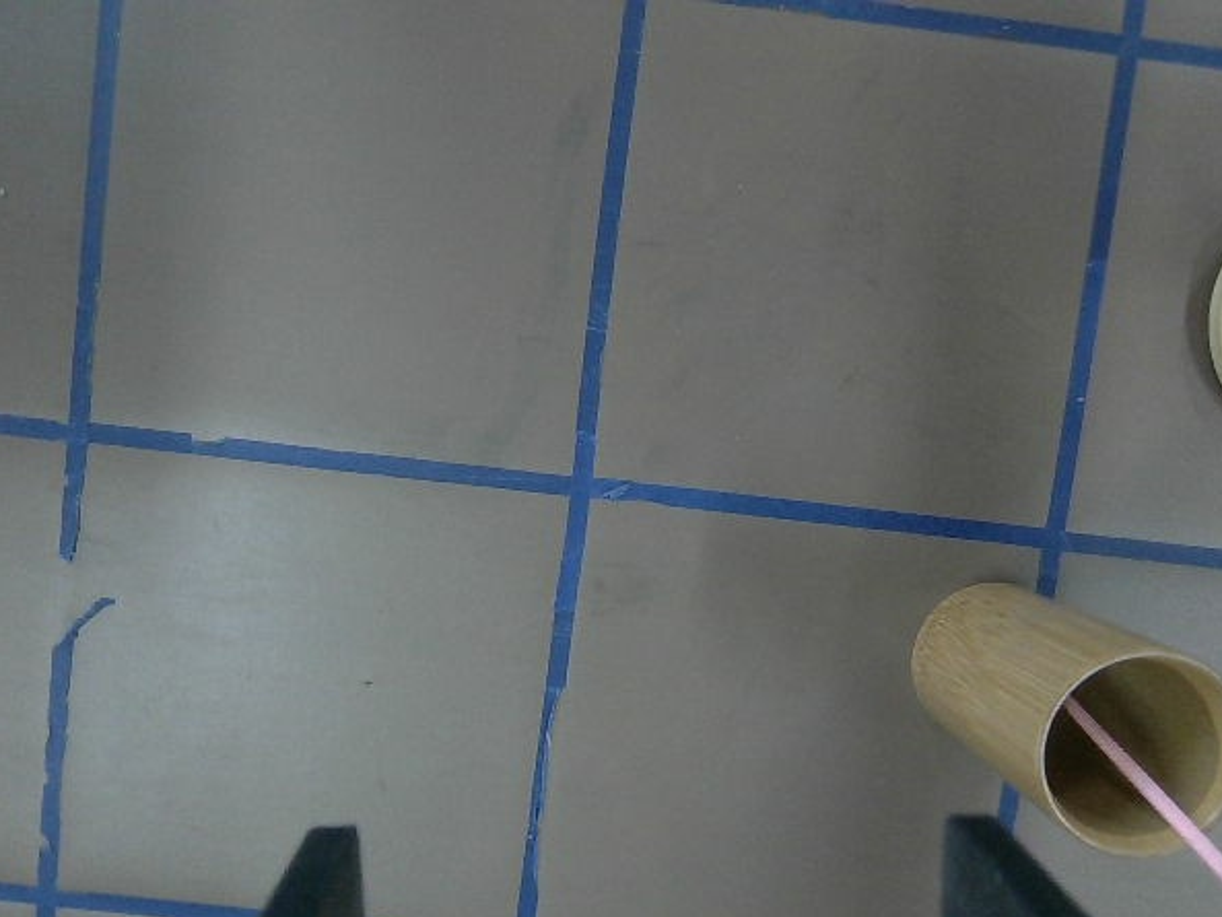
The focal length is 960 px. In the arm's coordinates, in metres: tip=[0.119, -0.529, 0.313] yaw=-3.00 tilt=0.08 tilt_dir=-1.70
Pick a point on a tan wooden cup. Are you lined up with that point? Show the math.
Tan wooden cup: at (1004, 654)
Where the gripper would land: (589, 588)
Error right in the picture ~ 0.172 m
Error up in the picture ~ -0.022 m
Picture right, in the arm's axes = (cos(yaw), sin(yaw)) = (cos(-3.00), sin(-3.00)) = (-0.990, -0.141)
Picture up, in the arm's axes = (-sin(yaw), cos(yaw)) = (0.141, -0.990)
Move = error right * picture right + error up * picture up = 0.172 * (-0.990, -0.141) + (-0.022) * (0.141, -0.990) = (-0.173, -0.002) m
New position = tip + move = (0.119, -0.529) + (-0.173, -0.002) = (-0.054, -0.531) m
Length of the move = sqrt((-0.173)**2 + (-0.002)**2) = 0.173 m
Lined up (within 0.02 m)? 0.173 >= 0.02, so no
